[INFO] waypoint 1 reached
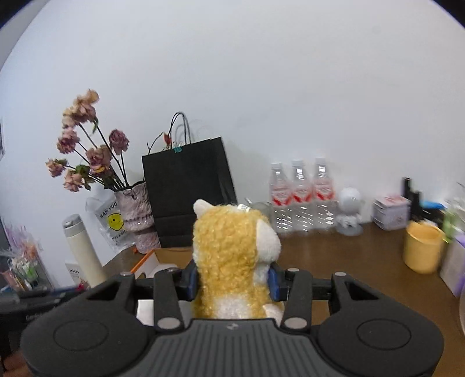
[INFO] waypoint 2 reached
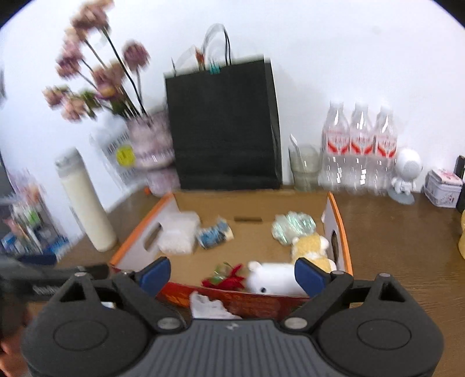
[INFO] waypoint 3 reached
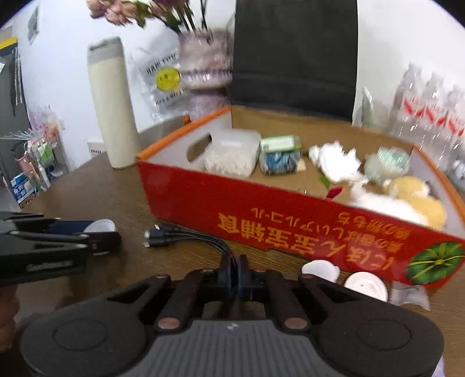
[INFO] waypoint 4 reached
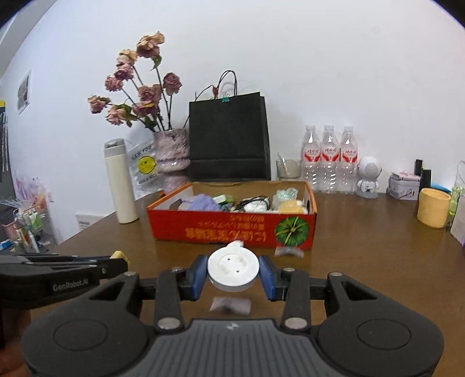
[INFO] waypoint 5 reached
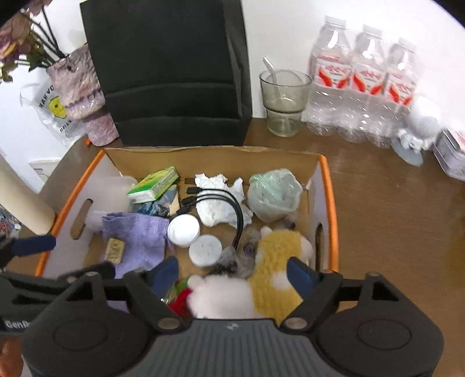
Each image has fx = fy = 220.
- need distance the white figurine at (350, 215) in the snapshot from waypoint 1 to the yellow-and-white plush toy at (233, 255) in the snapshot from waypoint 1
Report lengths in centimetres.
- 56.8 centimetres.
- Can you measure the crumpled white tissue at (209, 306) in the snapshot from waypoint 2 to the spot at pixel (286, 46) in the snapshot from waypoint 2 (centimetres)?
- 52.5 centimetres.
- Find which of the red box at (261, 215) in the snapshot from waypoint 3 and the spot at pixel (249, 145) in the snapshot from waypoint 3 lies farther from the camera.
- The spot at pixel (249, 145) in the snapshot from waypoint 3.
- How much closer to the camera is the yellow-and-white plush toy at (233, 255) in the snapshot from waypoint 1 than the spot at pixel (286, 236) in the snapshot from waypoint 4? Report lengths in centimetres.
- 25.5 centimetres.
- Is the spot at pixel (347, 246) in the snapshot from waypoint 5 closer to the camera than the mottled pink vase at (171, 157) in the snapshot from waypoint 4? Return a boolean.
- True
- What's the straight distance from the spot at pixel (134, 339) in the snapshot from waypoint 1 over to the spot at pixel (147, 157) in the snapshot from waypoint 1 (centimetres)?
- 62.7 centimetres.
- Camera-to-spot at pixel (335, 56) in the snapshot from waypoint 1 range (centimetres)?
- 45.4 centimetres.
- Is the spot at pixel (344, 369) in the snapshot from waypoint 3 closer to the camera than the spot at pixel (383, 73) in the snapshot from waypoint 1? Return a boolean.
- True
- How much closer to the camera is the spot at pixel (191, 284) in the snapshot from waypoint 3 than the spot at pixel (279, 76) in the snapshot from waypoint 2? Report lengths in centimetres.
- 34.7 centimetres.
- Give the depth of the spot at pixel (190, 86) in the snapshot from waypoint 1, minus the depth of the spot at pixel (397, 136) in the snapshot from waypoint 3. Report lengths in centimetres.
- 22.2 centimetres.
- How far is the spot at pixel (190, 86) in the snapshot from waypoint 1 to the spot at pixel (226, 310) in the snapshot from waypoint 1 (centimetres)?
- 65.3 centimetres.
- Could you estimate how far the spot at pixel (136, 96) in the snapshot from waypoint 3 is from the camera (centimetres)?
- 65.1 centimetres.
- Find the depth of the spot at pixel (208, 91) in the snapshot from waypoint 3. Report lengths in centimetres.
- 44.0 centimetres.
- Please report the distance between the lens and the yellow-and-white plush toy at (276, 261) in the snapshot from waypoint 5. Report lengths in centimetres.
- 19.0 centimetres.
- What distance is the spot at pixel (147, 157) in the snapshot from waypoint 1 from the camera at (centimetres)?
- 59.7 centimetres.
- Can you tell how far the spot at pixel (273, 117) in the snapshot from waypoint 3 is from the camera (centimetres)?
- 32.3 centimetres.
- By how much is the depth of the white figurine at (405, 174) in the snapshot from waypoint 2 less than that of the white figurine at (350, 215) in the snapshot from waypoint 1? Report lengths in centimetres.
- 16.6 centimetres.
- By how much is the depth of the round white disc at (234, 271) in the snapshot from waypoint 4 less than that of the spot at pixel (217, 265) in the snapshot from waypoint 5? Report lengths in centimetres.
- 11.3 centimetres.
